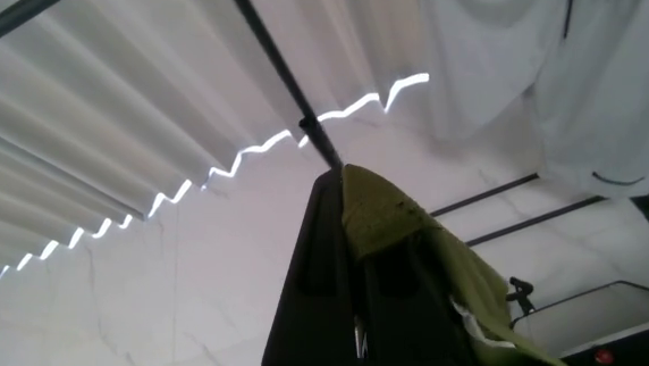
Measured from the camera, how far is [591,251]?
107.0 centimetres

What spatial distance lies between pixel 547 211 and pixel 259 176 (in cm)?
111.4

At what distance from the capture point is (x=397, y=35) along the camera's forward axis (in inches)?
55.93

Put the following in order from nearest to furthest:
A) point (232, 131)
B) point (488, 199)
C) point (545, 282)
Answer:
point (545, 282)
point (488, 199)
point (232, 131)

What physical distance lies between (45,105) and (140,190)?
576 millimetres

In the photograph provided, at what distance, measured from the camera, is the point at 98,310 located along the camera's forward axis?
1.616 m

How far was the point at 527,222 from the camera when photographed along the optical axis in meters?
1.164

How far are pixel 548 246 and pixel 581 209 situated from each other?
15.4cm

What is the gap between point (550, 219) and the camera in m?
1.149

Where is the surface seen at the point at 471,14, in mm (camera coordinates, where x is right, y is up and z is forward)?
(270, 311, 689)

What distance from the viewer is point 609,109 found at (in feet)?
2.308

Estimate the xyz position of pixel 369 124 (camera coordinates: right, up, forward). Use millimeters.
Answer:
(190, 247, 1576)

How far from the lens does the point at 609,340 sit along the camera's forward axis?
29.63 inches

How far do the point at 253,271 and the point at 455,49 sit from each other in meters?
1.070

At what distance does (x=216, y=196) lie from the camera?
1.691m

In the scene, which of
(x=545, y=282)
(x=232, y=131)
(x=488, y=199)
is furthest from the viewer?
(x=232, y=131)

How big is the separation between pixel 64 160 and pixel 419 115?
4.827 ft

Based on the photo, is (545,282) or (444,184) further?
(444,184)

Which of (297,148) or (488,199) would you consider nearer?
(488,199)

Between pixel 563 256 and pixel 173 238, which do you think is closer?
pixel 563 256

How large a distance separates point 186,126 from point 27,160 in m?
0.632

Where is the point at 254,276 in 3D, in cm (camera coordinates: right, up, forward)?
(-27.4, -36.9, 142.2)

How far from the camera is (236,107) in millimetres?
1496
